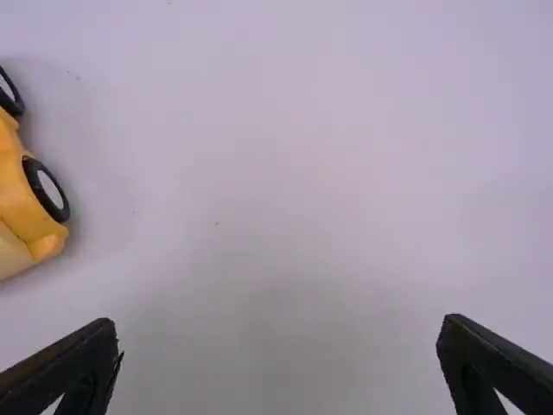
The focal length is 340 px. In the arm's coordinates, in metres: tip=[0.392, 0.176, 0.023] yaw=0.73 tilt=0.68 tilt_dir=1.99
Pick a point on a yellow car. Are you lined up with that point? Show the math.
Yellow car: at (26, 199)
Spot straight below the gripper: (248, 314)
Error right in the picture ≈ -0.082 m
Error up in the picture ≈ 0.044 m
Picture right, in the arm's axes = (cos(yaw), sin(yaw)) = (cos(0.73), sin(0.73)) = (0.745, 0.667)
Picture up, in the arm's axes = (-sin(yaw), cos(yaw)) = (-0.667, 0.745)
Move = error right · picture right + error up · picture up = -0.082 · (0.745, 0.667) + 0.044 · (-0.667, 0.745) = (-0.090, -0.022) m
Target = tip + move = (0.392, 0.176) + (-0.090, -0.022) = (0.302, 0.154) m
Length of the move = √((-0.090)² + (-0.022)²) = 0.093 m
Lined up (within 0.02 m)? 0.093 ≥ 0.02, so no
